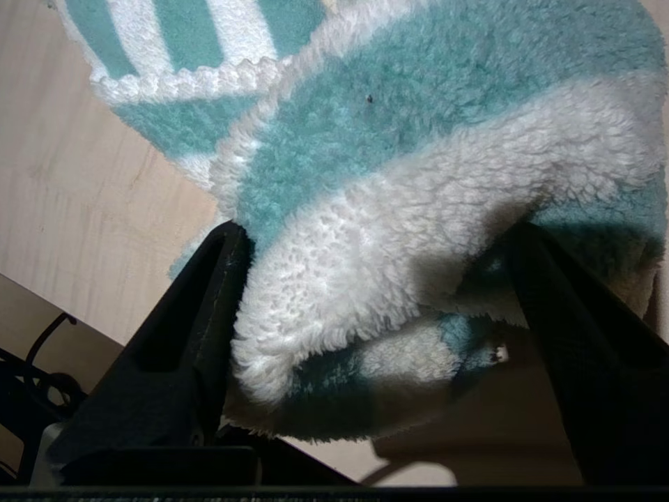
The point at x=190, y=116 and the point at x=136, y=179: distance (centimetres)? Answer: 7.0
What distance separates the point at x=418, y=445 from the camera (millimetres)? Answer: 202
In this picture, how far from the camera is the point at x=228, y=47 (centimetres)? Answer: 20.2
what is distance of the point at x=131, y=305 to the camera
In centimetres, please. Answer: 25.6
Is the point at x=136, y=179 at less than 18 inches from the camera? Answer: yes
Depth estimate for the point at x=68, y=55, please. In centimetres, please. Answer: 27.8
